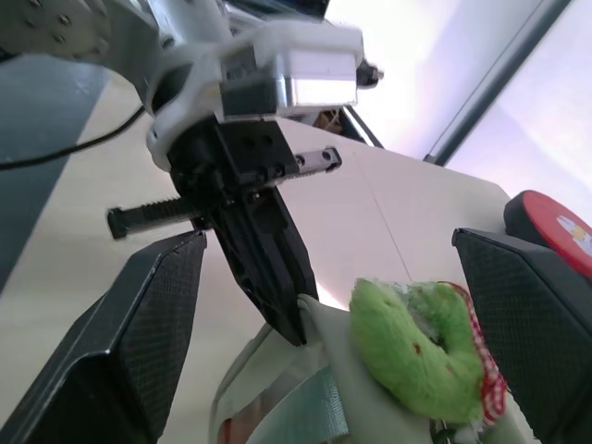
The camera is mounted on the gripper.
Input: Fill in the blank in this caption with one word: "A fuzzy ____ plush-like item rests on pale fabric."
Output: Green
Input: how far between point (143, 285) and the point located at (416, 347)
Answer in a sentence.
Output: The straight-line distance between point (143, 285) and the point located at (416, 347) is 97 mm.
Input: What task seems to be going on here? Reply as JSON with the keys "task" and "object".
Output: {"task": "gripping or handling a soft item", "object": "pale fabric item, possibly a pouch"}
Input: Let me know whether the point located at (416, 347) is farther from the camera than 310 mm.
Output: no
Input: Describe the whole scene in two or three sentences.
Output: A robot arm with a white and black gripper reaches down to a pale fabric item on a light-coloured table. A fuzzy green plush-like item with a red and white checked trim sits on the fabric, and a round red object is partly visible to the right. The dark fingers of the camera's own gripper show at the left and right edges.
